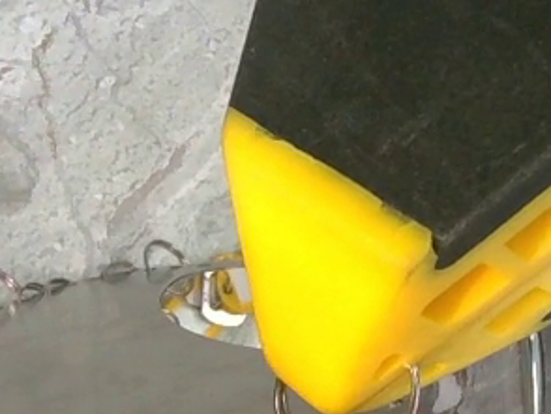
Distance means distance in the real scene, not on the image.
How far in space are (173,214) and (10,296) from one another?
6.4 cm

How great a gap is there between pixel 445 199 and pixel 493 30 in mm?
18

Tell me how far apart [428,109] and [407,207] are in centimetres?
1.1

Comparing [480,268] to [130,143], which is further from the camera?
[130,143]

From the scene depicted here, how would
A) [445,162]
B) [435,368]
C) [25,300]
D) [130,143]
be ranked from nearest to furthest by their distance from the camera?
[445,162] → [435,368] → [25,300] → [130,143]

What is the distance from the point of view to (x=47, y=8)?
0.893 ft

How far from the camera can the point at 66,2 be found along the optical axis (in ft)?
0.906

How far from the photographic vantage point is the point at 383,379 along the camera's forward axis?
0.308 ft

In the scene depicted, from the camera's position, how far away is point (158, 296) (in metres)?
0.254

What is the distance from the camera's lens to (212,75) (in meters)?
0.303

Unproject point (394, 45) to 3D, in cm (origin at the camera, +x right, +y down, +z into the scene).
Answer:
(1.3, -1.8, 8.1)

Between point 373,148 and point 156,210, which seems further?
point 156,210

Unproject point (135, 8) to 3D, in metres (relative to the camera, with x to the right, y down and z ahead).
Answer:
(-0.052, -0.076, 0.291)

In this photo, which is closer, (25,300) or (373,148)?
(373,148)

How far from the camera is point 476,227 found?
7.3 centimetres

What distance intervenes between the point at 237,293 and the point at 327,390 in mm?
181

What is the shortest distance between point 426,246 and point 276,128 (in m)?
0.025

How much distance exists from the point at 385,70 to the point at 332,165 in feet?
0.040

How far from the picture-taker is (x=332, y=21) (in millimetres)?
87

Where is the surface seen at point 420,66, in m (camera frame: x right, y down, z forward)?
(0.016, -0.015, 0.079)

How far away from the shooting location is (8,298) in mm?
245

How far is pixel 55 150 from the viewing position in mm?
263

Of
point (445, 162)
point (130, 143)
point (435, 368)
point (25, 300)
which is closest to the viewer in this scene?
point (445, 162)
